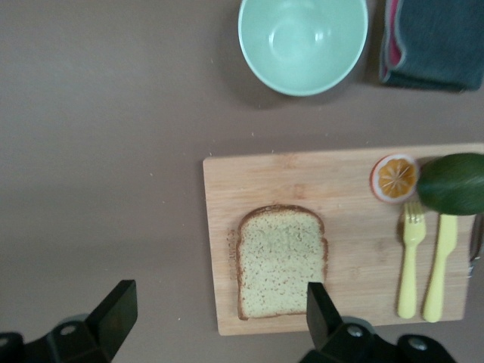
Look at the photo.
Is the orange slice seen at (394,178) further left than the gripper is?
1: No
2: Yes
1: No
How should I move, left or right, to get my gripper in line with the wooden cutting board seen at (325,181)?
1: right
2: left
1: right
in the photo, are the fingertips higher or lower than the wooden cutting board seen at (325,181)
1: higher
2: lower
2: lower
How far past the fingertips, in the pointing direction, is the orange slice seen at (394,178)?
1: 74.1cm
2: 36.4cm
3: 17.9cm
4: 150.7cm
3: 17.9cm
